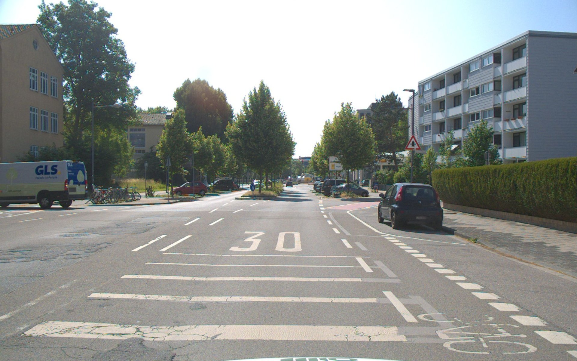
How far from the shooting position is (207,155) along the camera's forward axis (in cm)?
5454

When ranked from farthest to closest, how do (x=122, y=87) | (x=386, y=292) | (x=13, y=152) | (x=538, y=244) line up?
(x=122, y=87) → (x=13, y=152) → (x=538, y=244) → (x=386, y=292)

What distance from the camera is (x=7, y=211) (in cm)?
2477

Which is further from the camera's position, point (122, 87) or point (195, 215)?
point (122, 87)

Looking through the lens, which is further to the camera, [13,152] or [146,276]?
[13,152]

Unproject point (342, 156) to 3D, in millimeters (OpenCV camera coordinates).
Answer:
(4383, -1789, 43553)

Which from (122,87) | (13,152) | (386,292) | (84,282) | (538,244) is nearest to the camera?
(386,292)

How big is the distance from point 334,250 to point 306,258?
3.81 feet

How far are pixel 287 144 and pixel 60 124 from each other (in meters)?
25.9

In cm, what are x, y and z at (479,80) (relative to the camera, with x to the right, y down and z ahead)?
(2020, -1007, 5265)

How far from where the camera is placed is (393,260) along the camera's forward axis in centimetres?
940

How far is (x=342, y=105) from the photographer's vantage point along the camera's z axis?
4356 centimetres

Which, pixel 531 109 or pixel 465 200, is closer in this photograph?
pixel 465 200

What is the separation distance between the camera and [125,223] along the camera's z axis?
17.3 meters

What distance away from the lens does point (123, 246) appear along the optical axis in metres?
11.1

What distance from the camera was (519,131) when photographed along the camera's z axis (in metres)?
47.5

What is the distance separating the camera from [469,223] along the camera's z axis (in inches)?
666

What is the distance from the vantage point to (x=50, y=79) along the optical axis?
50.0 metres

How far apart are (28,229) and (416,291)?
524 inches

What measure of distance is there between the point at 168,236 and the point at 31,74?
4113 cm

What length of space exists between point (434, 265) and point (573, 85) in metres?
44.5

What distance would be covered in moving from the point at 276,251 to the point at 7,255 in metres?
5.57

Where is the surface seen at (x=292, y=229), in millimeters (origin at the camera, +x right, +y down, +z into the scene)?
(-26, 1540, 14989)
